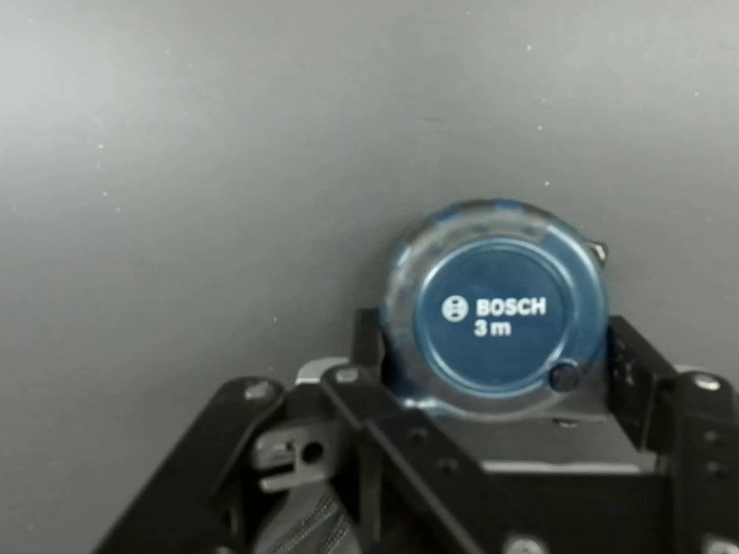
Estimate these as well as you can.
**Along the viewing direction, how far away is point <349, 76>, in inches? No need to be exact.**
Roughly 7 inches

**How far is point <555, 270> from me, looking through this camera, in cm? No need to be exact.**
Roughly 14 centimeters

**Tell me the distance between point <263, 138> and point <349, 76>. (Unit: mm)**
Roughly 33 millimeters

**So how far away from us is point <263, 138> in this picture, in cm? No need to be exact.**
Roughly 18 centimeters

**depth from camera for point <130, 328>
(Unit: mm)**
Roughly 184 millimeters

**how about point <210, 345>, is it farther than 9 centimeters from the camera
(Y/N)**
Y

